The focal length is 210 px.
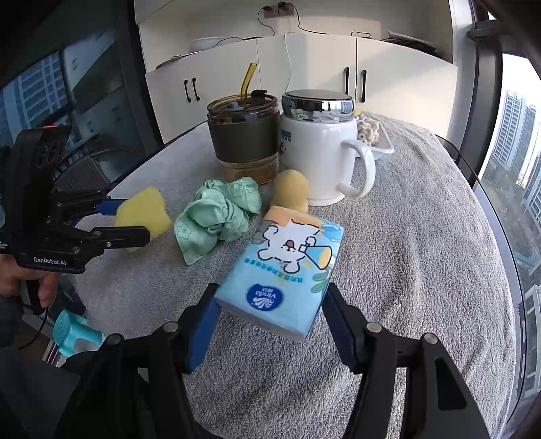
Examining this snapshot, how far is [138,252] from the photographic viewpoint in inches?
8.04

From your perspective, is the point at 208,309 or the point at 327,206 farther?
the point at 327,206

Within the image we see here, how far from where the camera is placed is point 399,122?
1.585ft

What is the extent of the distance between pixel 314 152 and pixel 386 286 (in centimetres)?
13.9

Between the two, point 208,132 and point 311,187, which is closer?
point 311,187

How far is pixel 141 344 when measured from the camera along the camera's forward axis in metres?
0.066

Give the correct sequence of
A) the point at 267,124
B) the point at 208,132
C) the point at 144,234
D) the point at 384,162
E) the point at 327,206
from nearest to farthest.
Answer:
the point at 144,234, the point at 267,124, the point at 327,206, the point at 384,162, the point at 208,132

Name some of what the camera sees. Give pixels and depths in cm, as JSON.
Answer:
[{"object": "blue tissue pack", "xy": [287, 270], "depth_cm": 10.9}]

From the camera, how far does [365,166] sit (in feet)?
0.541

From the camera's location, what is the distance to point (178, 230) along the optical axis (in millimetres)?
161

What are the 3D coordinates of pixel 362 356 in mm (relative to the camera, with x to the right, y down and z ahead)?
(35, 47, 64)

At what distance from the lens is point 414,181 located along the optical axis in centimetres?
26.1

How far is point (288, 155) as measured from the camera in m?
0.200

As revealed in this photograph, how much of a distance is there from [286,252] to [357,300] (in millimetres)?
83

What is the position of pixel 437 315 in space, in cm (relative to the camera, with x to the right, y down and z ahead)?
(14.6, 7.2, 12.7)

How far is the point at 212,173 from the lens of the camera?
304mm

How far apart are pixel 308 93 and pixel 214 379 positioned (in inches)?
10.34

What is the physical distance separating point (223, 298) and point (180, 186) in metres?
0.242
